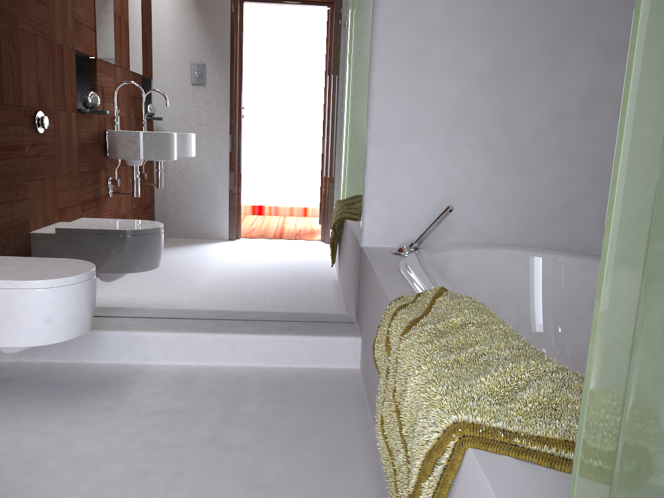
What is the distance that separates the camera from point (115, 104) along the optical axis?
2.17 metres

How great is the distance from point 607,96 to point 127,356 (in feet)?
6.99

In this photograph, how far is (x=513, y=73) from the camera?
7.35 feet

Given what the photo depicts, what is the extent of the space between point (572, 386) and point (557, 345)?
1.33 m

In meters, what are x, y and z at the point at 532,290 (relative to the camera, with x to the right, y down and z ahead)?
(0.77, 0.16, 2.20)

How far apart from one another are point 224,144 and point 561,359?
4.92 feet

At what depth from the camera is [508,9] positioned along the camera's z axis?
7.21 feet

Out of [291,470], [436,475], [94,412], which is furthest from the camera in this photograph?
[94,412]

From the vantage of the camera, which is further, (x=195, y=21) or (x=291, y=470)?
(x=195, y=21)

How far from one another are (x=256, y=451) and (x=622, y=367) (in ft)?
4.17

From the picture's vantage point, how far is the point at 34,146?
7.16ft

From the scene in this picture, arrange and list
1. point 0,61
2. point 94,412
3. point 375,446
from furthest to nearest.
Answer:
point 0,61, point 94,412, point 375,446

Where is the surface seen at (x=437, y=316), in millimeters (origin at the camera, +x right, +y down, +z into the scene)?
(239, 152, 1303)

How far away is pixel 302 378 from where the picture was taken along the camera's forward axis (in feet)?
7.00

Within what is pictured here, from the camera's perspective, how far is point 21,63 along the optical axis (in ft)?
6.98

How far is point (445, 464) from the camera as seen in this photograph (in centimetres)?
88

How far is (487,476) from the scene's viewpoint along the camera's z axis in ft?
2.49

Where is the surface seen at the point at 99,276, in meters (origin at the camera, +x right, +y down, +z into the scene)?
(-0.93, 0.11, 2.29)

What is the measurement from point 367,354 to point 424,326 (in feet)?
2.56

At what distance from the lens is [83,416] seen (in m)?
1.78

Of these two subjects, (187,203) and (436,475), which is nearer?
(436,475)

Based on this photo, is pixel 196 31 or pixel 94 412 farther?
pixel 196 31
